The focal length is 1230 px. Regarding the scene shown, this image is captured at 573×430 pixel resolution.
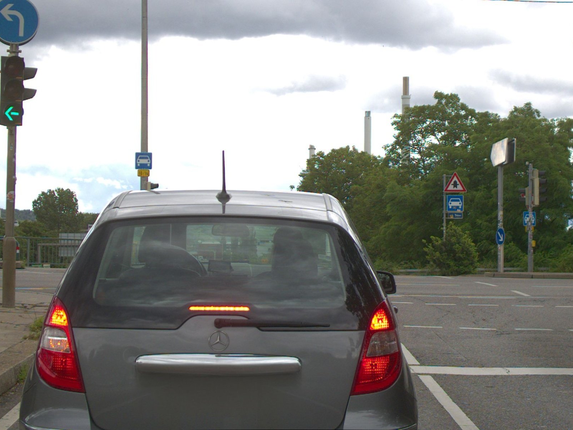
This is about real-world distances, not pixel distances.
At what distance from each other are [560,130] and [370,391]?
55.5 metres

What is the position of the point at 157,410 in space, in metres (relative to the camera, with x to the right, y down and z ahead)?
(-0.53, 0.80, 5.05)

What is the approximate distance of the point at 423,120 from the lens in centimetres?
7332

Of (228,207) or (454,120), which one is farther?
(454,120)

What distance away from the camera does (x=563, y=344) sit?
14060mm

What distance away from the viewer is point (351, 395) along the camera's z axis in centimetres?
514

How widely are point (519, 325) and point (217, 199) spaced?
36.9 feet

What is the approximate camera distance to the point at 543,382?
10743 mm

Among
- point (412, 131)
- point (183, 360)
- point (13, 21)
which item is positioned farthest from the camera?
point (412, 131)

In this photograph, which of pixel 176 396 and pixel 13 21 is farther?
pixel 13 21

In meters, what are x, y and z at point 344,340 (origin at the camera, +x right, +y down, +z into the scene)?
(0.25, 0.53, 5.23)

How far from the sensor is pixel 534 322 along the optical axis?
16.9 m

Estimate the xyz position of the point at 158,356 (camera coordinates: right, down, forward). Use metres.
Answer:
(-0.53, 0.58, 5.08)

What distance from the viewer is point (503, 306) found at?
19.5m

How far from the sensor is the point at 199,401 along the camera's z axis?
16.4 ft

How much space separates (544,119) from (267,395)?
56.1 metres

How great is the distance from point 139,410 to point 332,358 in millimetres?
827

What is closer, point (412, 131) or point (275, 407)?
point (275, 407)

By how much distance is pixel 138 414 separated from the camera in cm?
509

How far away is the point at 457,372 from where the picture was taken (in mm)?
11311

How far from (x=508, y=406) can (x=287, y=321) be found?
468 cm

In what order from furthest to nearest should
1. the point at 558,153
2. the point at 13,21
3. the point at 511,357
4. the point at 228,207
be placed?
the point at 558,153
the point at 13,21
the point at 511,357
the point at 228,207

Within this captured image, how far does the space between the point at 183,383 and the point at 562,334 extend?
1089cm
